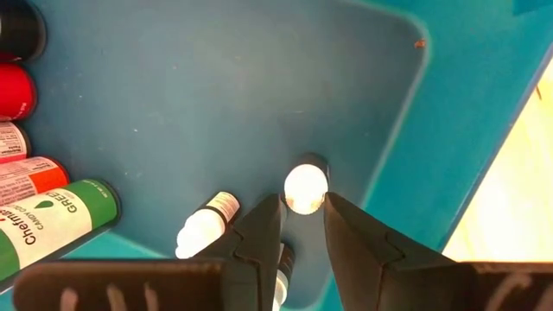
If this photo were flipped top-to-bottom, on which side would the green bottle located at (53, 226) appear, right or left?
Left.
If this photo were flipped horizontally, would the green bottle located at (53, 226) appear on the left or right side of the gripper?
Right.
